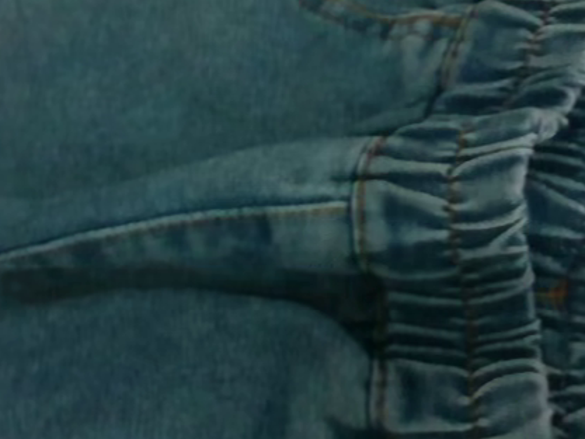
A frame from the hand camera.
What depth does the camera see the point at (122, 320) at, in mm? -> 264 millimeters
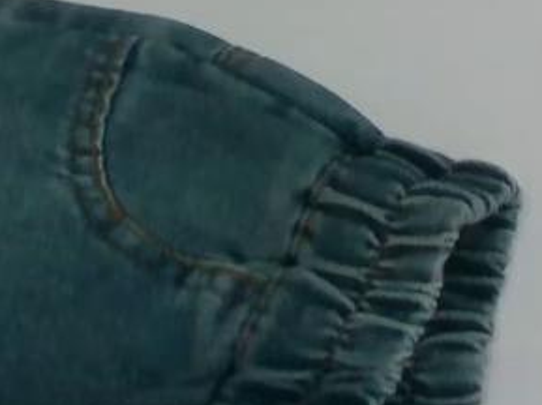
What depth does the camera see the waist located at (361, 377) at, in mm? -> 270 millimeters
